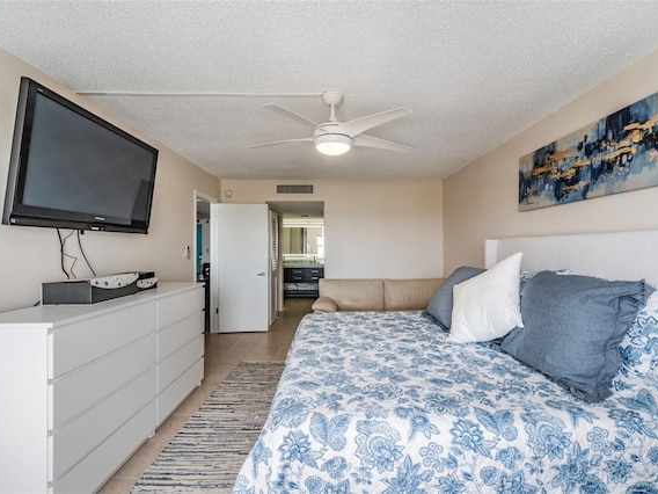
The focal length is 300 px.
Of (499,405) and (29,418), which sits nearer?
(499,405)

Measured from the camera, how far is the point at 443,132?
2.83 metres

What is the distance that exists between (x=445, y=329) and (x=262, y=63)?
2170 mm

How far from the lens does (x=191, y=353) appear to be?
2.64m

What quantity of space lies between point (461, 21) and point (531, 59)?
612 millimetres

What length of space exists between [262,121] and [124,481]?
2606 mm

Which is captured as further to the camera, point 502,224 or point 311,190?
point 311,190

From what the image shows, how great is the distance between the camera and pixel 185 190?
12.2 ft

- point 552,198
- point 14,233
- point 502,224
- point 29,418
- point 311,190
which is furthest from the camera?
point 311,190

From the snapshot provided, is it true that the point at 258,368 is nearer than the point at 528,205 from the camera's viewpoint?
No

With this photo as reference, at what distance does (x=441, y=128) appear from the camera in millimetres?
2716

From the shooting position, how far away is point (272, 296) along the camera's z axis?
5.31m

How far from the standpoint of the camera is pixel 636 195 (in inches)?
66.8

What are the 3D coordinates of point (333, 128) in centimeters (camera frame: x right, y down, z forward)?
(3, -77, 195)

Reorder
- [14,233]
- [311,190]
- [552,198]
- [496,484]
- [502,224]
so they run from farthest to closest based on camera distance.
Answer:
[311,190], [502,224], [552,198], [14,233], [496,484]

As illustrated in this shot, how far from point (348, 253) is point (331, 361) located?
3421mm

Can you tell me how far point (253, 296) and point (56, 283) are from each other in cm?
301

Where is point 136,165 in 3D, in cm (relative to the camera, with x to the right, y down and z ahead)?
(-148, -63, 235)

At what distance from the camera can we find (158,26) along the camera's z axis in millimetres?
1491

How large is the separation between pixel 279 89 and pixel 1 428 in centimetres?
227

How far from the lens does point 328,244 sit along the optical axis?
498 centimetres

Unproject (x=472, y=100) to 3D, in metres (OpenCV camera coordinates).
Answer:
(1.07, -1.09, 2.19)

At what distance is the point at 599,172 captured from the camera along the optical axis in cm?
191
